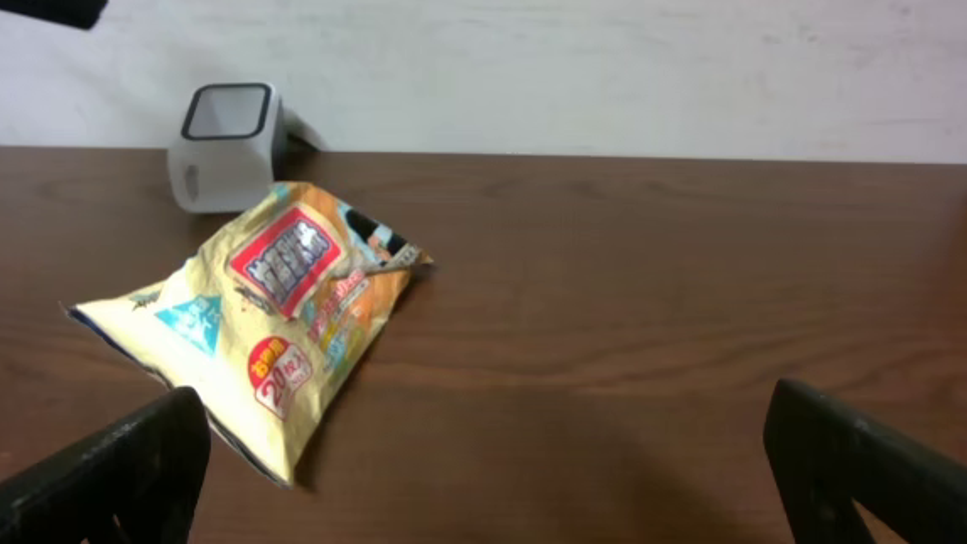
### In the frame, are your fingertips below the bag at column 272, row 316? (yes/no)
Yes.

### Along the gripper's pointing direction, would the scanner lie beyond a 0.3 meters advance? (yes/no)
Yes.

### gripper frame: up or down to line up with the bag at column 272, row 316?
Down.

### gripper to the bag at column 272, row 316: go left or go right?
Left.

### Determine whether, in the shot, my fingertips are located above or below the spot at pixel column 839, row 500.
Above.

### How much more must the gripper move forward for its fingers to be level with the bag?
Approximately 0.174 meters.

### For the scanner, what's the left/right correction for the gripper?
0.214 meters to the left.

